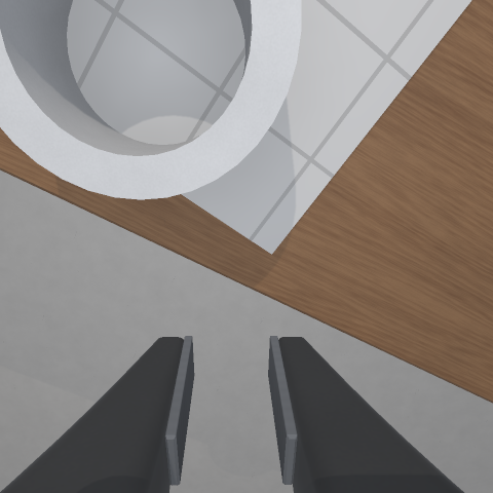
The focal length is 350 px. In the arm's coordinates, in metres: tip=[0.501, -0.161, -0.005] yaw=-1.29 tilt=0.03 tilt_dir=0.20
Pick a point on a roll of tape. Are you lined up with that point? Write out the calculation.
Roll of tape: pixel (69, 130)
Spot straight below the gripper: (230, 241)
Error right in the picture: about -0.055 m
Error up in the picture: about 0.055 m
Picture right, in the arm's axes = (cos(yaw), sin(yaw)) = (cos(-1.29), sin(-1.29)) = (0.277, -0.961)
Picture up, in the arm's axes = (-sin(yaw), cos(yaw)) = (0.961, 0.277)
Move = error right * picture right + error up * picture up = -0.055 * (0.277, -0.961) + 0.055 * (0.961, 0.277) = (0.038, 0.068) m
Target = tip + move = (0.501, -0.161) + (0.038, 0.068) = (0.539, -0.093) m
Length of the move = sqrt(0.038^2 + 0.068^2) = 0.078 m
Lined up (within 0.02 m)? 0.078 >= 0.02, so no
